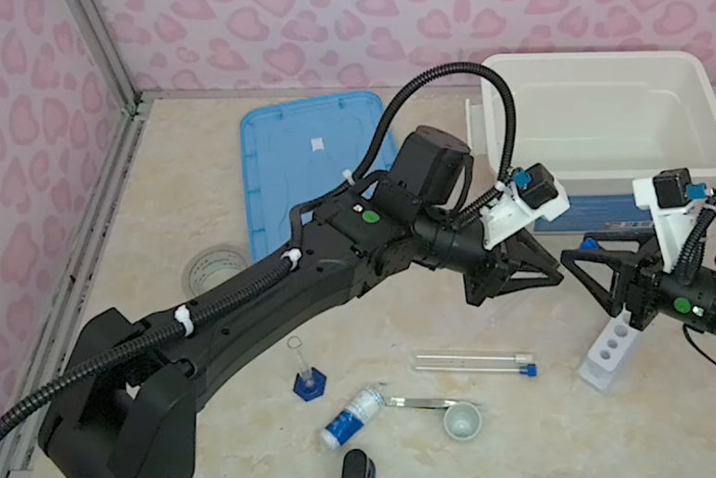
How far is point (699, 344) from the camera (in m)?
0.672
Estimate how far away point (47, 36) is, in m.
1.027
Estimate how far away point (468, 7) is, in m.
1.137
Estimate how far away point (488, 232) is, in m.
0.697
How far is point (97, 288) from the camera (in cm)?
100.2
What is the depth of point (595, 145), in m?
1.165
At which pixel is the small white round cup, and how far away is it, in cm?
(462, 421), 85.6 cm
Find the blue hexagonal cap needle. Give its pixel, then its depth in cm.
(308, 384), 89.4 cm
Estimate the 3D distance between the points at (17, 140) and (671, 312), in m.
0.864
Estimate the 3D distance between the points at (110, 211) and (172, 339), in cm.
71.0
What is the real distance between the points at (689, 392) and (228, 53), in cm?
88.4
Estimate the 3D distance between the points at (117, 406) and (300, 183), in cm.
62.5
